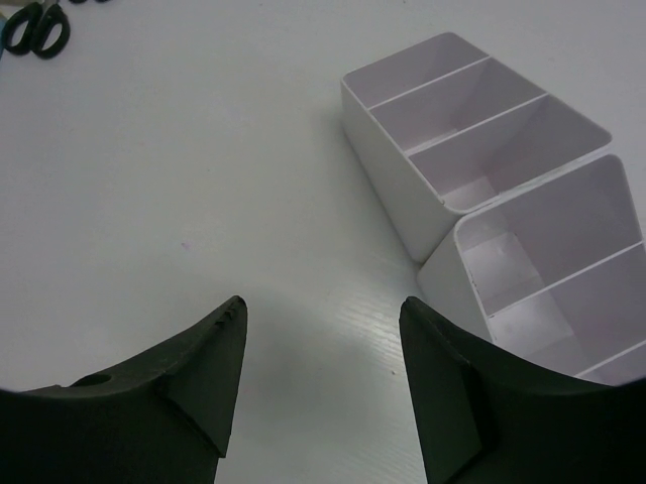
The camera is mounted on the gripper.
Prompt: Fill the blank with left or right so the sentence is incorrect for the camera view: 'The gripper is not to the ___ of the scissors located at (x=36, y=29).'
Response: right

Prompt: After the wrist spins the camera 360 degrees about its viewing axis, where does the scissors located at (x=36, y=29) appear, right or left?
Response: left

